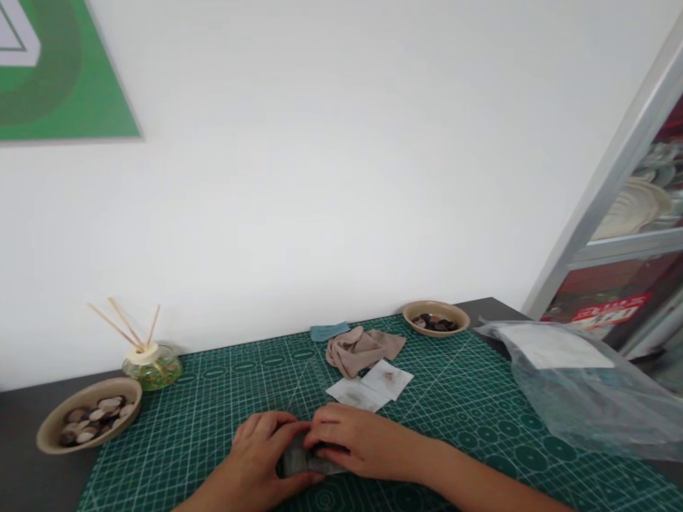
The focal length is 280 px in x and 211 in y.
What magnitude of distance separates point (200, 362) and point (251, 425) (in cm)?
19.5

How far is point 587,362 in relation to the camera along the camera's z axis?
1.387 feet

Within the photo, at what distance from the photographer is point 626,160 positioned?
0.524 m

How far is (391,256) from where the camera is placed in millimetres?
1375

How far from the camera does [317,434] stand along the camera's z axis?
0.287 metres

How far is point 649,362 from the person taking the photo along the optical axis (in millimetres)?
1309

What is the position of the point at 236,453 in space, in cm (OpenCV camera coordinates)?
(-11.4, 28.4, 27.8)

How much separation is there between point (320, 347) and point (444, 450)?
0.262 m

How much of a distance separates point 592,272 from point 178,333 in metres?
1.675

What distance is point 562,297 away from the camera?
156.9 centimetres

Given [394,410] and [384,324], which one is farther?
[384,324]

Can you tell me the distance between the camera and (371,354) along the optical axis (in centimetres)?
43.7

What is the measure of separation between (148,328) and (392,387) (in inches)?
14.92

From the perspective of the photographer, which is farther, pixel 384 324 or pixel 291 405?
pixel 384 324

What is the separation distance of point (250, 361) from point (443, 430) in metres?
0.307

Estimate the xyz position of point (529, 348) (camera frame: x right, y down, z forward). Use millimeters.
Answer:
(288, 190, 447)

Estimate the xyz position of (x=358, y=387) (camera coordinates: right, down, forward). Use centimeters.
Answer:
(2.4, 25.8, 40.2)

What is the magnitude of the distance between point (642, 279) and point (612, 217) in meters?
0.806

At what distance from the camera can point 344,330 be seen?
536 millimetres

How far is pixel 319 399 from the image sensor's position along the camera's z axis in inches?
15.08
